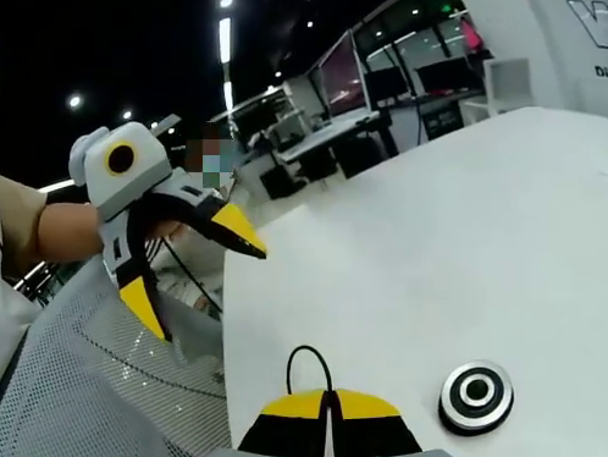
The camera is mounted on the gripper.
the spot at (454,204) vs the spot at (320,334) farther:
The spot at (454,204).
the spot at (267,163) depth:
143 inches.
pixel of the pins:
Pins not found.
